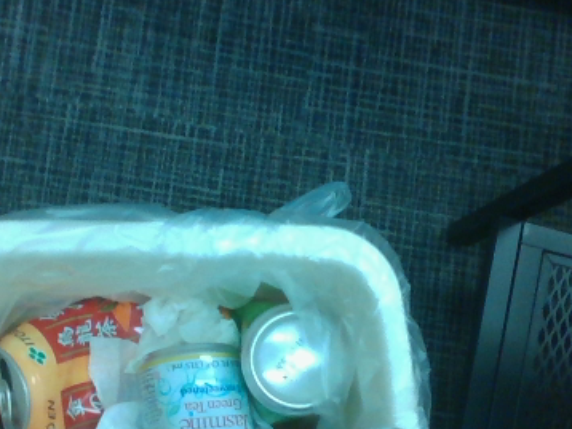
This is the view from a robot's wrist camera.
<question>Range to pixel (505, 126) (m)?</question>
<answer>0.776 m or so.</answer>
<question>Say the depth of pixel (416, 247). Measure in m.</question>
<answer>Close to 0.746 m.</answer>
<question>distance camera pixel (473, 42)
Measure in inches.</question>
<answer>Around 30.8 in.</answer>
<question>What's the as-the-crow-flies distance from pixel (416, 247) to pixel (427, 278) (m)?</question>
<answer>About 0.025 m.</answer>
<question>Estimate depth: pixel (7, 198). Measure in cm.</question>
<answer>69.1 cm or so.</answer>
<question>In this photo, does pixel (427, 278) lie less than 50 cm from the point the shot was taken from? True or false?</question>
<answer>false</answer>
